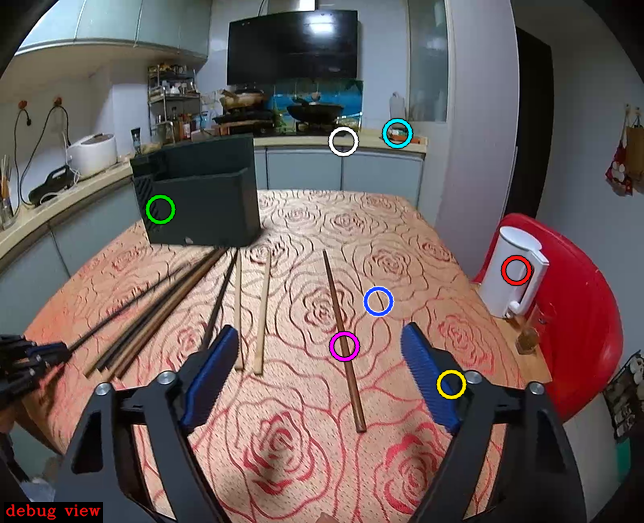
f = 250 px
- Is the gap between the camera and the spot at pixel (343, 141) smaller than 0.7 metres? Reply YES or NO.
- NO
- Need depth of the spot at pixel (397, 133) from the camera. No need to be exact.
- ~1.31 metres
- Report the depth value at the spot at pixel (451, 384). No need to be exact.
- ~0.07 metres
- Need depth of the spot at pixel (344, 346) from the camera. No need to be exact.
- ~0.21 metres
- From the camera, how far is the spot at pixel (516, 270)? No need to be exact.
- ~0.48 metres
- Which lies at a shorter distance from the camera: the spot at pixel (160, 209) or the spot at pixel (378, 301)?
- the spot at pixel (378, 301)
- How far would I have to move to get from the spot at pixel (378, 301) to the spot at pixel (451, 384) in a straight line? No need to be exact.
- ~0.20 metres
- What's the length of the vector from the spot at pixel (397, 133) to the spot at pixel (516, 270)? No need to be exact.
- ~1.16 metres
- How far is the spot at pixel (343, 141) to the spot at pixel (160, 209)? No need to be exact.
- ~0.91 metres
